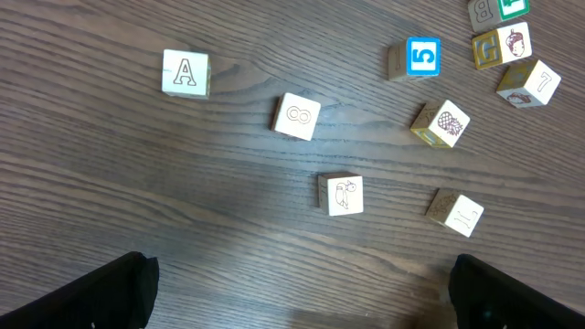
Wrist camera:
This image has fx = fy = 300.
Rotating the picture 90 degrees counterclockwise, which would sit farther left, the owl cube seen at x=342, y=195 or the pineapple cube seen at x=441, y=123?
The pineapple cube
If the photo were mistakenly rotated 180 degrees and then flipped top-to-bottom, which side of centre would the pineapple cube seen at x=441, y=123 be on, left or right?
Left
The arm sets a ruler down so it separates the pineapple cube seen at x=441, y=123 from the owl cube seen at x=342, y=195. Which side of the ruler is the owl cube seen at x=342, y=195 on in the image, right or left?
Left
